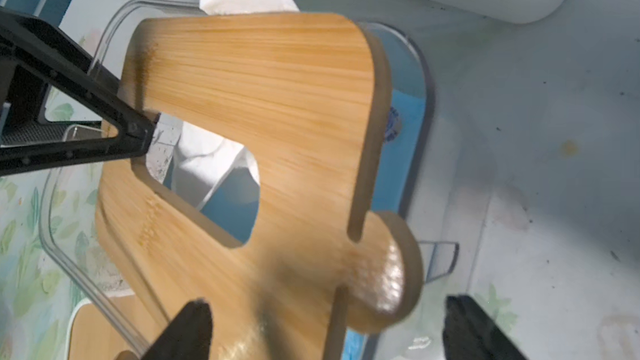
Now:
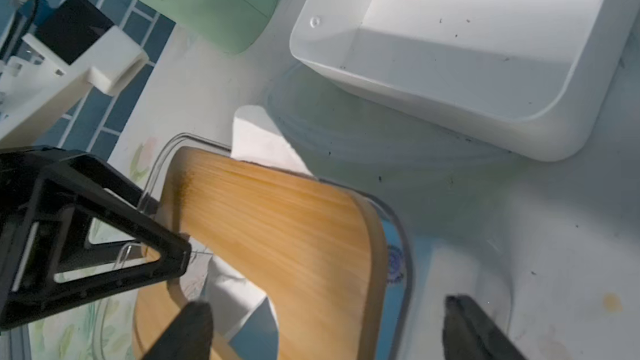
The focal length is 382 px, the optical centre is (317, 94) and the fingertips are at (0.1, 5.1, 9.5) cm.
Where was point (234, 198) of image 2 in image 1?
[205, 57]
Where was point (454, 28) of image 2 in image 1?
out of view
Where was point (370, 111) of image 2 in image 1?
out of view
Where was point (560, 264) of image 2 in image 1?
[525, 119]
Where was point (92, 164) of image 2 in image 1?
[34, 23]
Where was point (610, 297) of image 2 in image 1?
[569, 143]
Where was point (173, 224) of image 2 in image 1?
[135, 102]
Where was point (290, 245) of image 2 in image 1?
[274, 88]
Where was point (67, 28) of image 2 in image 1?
out of view
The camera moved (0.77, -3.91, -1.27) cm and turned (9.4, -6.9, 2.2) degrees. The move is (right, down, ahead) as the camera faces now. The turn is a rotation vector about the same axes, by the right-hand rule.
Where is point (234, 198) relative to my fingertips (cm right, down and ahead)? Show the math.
In image 1: (205, 57)
Lens distortion: small, but non-square pixels can throw off triangulation
Estimated depth ≈ 17.7 cm
Right of the camera ≈ -3.8 cm
Down from the camera ≈ 4.5 cm
Offset = (right, down, depth) - fingertips = (-3.8, 4.5, 17.7) - (0.1, 5.1, 9.5) = (-3.9, -0.6, 8.2) cm
Between the fingers? no
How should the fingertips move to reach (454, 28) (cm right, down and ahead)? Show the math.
In image 1: out of view, so can't triangulate
Estimated depth ≈ 26.5 cm
Right of the camera ≈ 9.5 cm
Down from the camera ≈ -4.3 cm
Offset = (right, down, depth) - fingertips = (9.5, -4.3, 26.5) - (0.1, 5.1, 9.5) = (9.4, -9.4, 17.0) cm
Between the fingers? no
